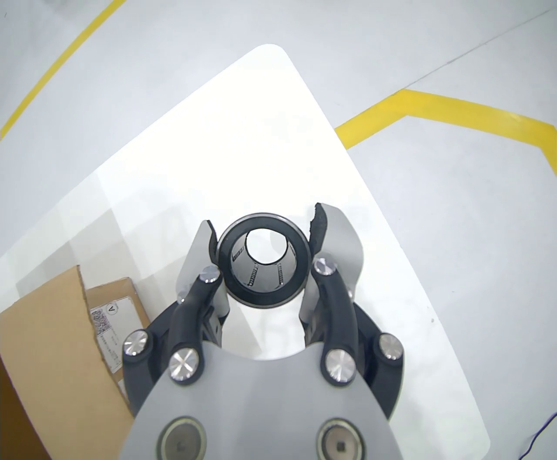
[request] Depth of the surface at x=100, y=91 from the viewer in centimeters? Number only.
[reply] 113.8
[request] How far away does the surface at x=154, y=19 sit from the point where this was shot in centimeters? Number only.
[reply] 105.0
[request] Which is farther out, the surface at x=417, y=63 or the surface at x=79, y=18?
[reply] surface at x=79, y=18
[request] The surface at x=76, y=57 vs the surface at x=302, y=196, which is nearer the lens?
[reply] surface at x=302, y=196
[request] depth from camera for the surface at x=142, y=348
In centimeters, please. Number only.
[reply] 6.8
